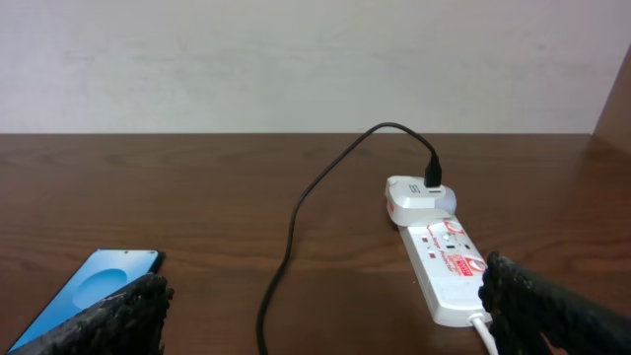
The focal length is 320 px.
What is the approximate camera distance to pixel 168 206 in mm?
411

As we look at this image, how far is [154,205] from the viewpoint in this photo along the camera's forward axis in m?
0.413

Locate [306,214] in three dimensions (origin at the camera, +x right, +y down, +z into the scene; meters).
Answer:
(-0.008, 0.048, 0.400)

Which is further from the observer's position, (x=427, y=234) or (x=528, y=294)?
(x=427, y=234)

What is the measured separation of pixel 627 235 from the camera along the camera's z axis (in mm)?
364

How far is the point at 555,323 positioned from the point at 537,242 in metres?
0.356

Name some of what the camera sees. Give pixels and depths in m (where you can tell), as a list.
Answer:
- strip (449, 270): 0.287 m
- cable (293, 223)
- pale wall (296, 59): 0.552 m

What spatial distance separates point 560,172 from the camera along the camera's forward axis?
1.608 feet

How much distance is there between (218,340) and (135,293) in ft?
0.679

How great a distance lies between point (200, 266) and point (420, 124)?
46.6 cm

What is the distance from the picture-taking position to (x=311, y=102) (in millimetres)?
587

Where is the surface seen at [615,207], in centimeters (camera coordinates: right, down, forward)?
(39.4, 4.1, 41.2)

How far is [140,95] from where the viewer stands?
1.888 feet

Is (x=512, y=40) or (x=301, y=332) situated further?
(x=512, y=40)

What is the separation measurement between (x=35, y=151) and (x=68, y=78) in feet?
0.455

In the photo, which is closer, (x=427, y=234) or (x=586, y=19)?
(x=427, y=234)

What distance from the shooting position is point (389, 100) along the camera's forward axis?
585mm

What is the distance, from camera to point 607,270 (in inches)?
12.56
